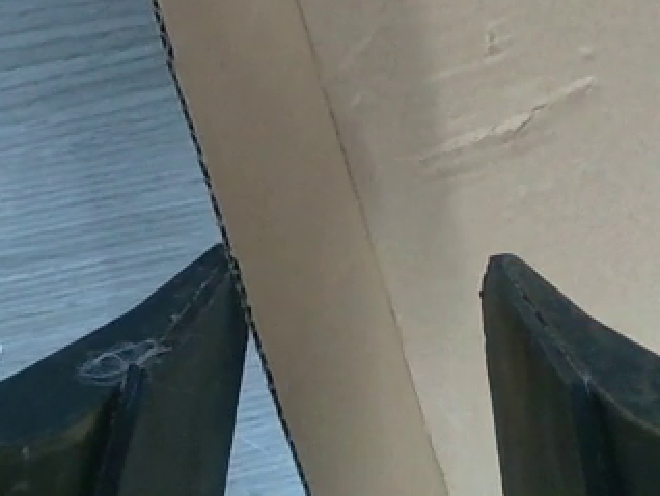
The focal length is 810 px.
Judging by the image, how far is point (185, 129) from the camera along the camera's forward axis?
198 mm

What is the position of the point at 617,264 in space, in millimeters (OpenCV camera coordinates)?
(77, 4, 214)

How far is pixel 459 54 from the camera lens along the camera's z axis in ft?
0.613

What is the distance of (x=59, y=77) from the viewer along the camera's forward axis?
0.187 metres

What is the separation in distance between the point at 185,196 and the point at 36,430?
140 millimetres

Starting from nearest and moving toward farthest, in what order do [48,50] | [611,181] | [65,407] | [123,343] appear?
1. [65,407]
2. [123,343]
3. [48,50]
4. [611,181]

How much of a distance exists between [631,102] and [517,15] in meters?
0.039

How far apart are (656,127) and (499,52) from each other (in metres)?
0.048

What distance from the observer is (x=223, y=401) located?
0.128m

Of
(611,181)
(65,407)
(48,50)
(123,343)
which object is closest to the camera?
(65,407)

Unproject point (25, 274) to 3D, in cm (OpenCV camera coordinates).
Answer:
(-7.6, 0.6, 21.0)

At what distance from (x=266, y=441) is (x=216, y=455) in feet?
0.418

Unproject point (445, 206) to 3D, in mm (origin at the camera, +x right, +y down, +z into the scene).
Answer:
(29, -11, 202)

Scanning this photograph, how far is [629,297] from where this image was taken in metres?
0.219

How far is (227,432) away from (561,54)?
11.8 cm

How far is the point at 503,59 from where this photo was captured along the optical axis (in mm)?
188

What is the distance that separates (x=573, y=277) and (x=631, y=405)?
0.141 metres

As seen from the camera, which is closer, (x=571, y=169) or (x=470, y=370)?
(x=571, y=169)

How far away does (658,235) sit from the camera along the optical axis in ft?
0.700

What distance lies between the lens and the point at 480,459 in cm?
23.9

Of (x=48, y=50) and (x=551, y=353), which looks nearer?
(x=551, y=353)

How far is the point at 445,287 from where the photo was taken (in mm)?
212

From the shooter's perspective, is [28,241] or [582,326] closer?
[582,326]
